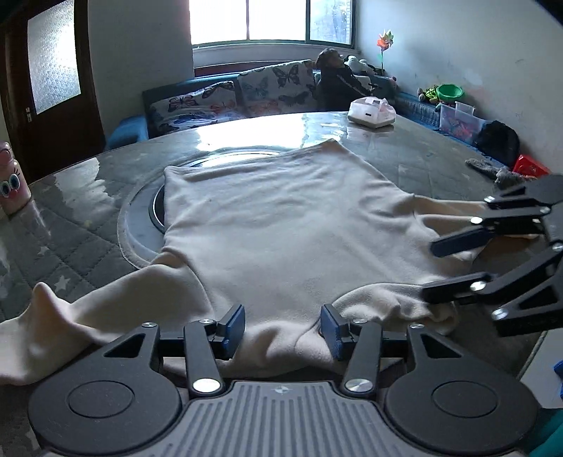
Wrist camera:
Point [89, 300] is at a depth of 15.4cm.
The distance from point [89, 300] to point [384, 93] is 276.1cm.
Comparing point [190, 339] with point [71, 211], the object at greater depth is point [71, 211].
Point [498, 342] sits 14.7cm from the camera.
Point [384, 93] has a depth from the camera of 211.9cm.
Looking at point [190, 83] and point [219, 31], the one further back is point [219, 31].
